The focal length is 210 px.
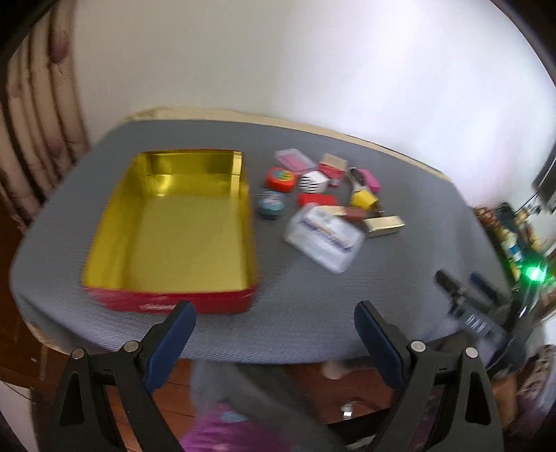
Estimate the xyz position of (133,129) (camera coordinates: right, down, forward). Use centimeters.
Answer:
(-36.2, -27.8, 40.7)

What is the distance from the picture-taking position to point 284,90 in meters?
0.47

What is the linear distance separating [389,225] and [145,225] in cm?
36.8

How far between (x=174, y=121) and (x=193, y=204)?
0.34 metres

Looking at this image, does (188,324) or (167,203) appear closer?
(188,324)

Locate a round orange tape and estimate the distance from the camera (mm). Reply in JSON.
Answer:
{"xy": [281, 178], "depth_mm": 328}

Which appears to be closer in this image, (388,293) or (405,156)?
(388,293)

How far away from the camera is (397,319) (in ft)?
0.77

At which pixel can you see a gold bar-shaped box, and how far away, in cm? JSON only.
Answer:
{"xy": [382, 226], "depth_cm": 31.2}

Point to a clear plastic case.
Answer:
[323, 238]

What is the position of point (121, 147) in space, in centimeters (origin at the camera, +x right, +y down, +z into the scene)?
(-34.2, -20.3, 35.5)

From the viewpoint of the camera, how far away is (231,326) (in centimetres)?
20.1

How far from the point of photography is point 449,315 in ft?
0.81

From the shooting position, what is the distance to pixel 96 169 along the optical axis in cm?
30.2

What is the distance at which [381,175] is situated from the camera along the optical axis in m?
0.45

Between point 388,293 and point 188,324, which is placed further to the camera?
point 388,293

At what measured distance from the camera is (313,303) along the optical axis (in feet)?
0.76

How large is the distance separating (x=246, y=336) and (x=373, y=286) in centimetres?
17.4

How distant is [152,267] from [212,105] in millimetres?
492

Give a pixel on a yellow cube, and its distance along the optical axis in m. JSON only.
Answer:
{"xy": [363, 200], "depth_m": 0.323}

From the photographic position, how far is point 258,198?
318mm

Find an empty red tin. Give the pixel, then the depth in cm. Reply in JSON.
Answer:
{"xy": [104, 292], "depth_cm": 14.8}
